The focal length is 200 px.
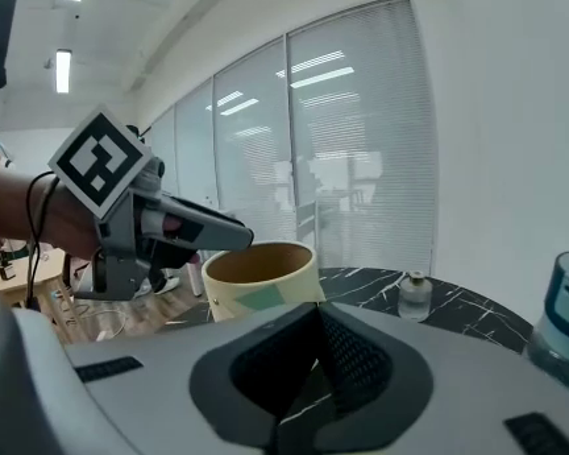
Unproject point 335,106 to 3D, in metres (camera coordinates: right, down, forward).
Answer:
(0.344, -0.878, 1.245)

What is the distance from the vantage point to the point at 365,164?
48.25 inches

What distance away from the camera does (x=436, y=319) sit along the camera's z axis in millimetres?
324

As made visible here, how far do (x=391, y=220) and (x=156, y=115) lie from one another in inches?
153.49

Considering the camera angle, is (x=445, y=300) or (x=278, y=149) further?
(x=278, y=149)

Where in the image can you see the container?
[260,277]

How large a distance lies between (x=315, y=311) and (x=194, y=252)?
0.175 metres

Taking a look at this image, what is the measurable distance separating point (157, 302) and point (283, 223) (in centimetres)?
155.3

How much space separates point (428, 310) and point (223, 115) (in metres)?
2.322

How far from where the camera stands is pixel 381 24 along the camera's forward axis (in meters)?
0.861

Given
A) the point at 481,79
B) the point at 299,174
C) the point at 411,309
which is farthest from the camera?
the point at 299,174

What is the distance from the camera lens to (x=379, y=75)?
39.17 inches

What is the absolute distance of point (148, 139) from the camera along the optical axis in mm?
3258

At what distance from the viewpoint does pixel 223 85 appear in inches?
73.23

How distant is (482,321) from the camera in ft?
0.879

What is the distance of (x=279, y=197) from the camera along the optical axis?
172.6 cm

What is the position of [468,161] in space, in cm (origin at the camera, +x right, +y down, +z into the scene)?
(101.4, -35.2, 77.8)

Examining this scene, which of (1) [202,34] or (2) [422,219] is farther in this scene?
(1) [202,34]
